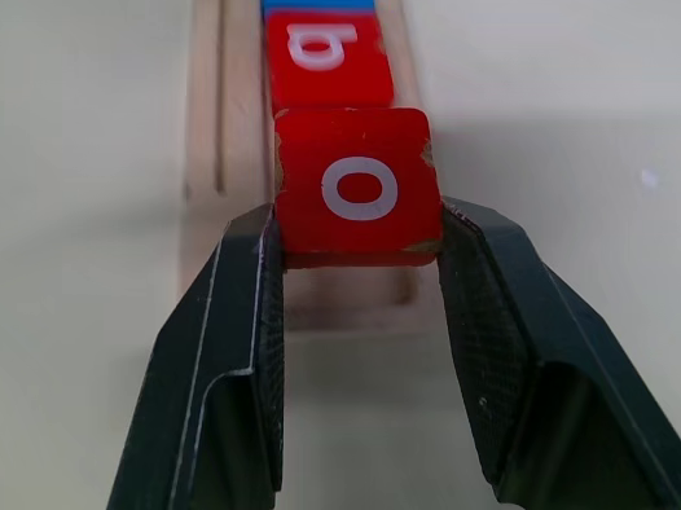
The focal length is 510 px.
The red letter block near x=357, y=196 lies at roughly 9.5 centimetres from the camera.
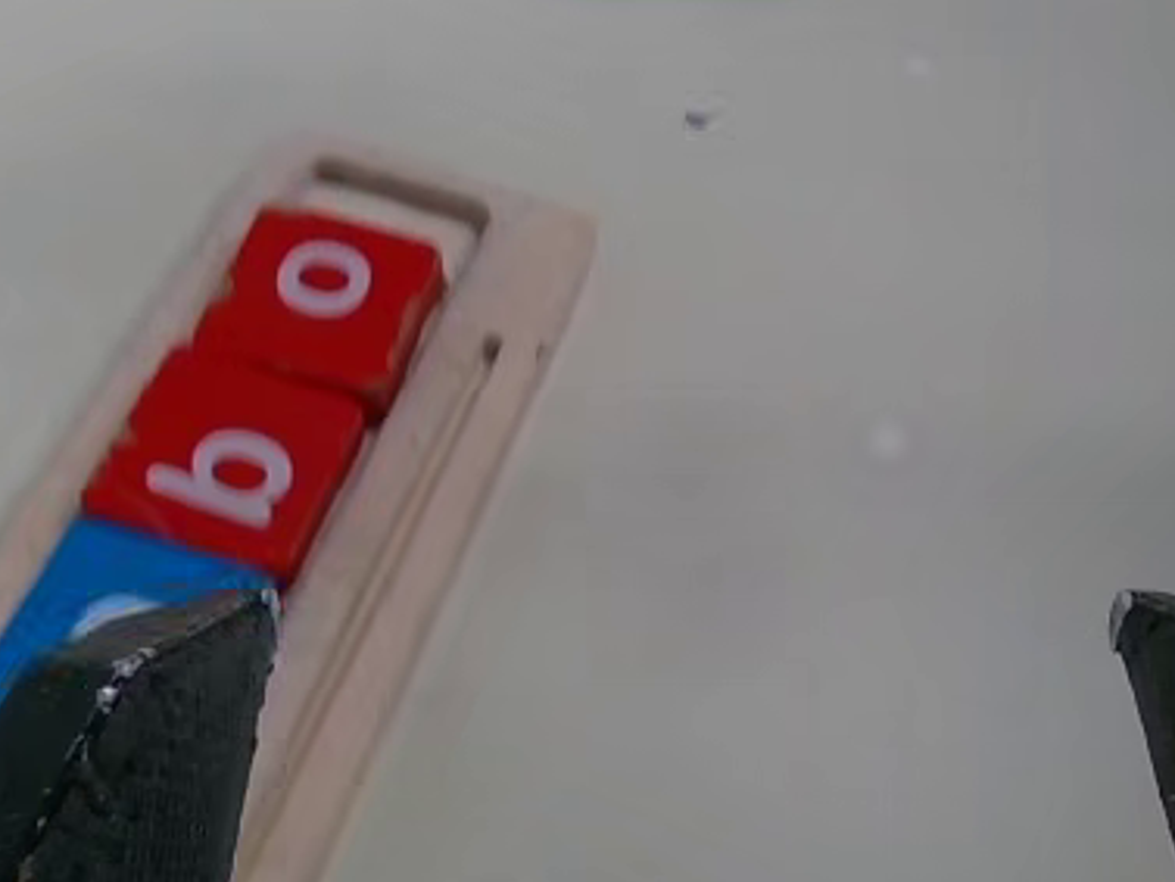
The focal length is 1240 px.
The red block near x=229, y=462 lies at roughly 17.6 centimetres from the camera.
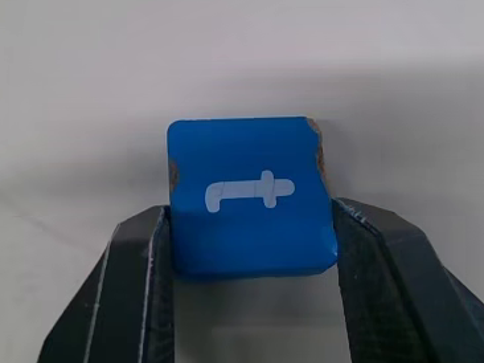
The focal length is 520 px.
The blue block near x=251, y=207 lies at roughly 9.8 centimetres from the camera.
